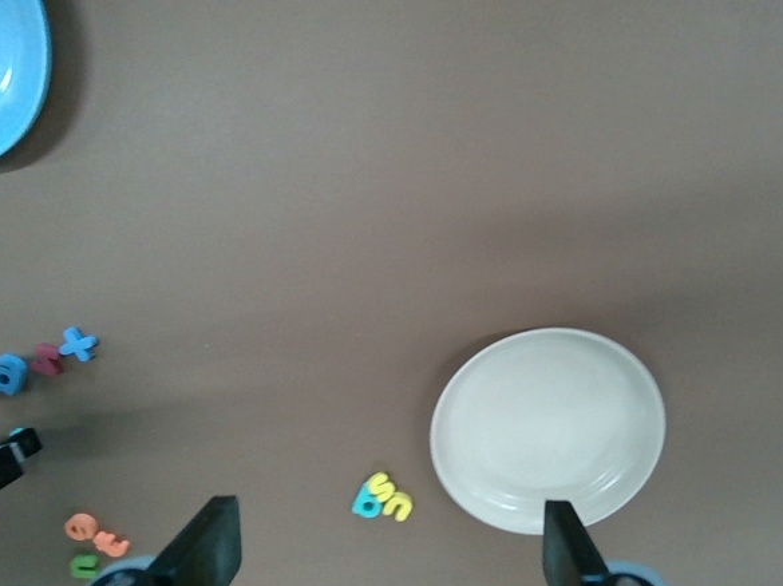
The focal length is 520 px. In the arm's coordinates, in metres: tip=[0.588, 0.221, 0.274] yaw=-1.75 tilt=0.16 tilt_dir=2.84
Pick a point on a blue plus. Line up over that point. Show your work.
Blue plus: at (80, 344)
Where the gripper would land: (420, 303)
Offset right in the image ≈ -0.290 m
Offset up in the image ≈ -0.032 m
Image right, in the arm's axes = (cos(yaw), sin(yaw)) = (cos(-1.75), sin(-1.75)) = (-0.178, -0.984)
Image up, in the arm's axes = (-sin(yaw), cos(yaw)) = (0.984, -0.178)
Move = offset right × image right + offset up × image up = -0.290 × (-0.178, -0.984) + (-0.032) × (0.984, -0.178) = (0.020, 0.291) m
Goal = tip + move = (0.588, 0.221) + (0.020, 0.291) = (0.608, 0.512) m
Length of the move = √(0.020² + 0.291²) = 0.292 m
Lined up to begin with (within 0.02 m)? 0.292 ≥ 0.02, so no
